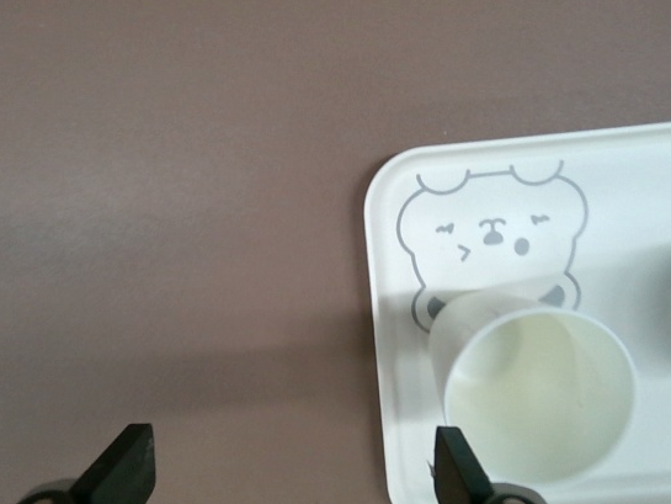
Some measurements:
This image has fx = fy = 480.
How should I move — left/right, up/down — so the gripper aims at the tray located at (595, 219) (metres)? No need to be exact. Format: JSON Count right and up as positive.
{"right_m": 0.16, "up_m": 0.08}
Distance from the jaw tips to the tray along the approach axis (metres)? No need to be exact. Format: JSON
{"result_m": 0.10}
Should the jaws be shifted right to match up with the cup? Format: JSON
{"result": true}
How far ahead of the fingertips is the cup, measured along the gripper's pointing direction (metres)? No need to be exact. Format: JSON
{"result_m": 0.10}
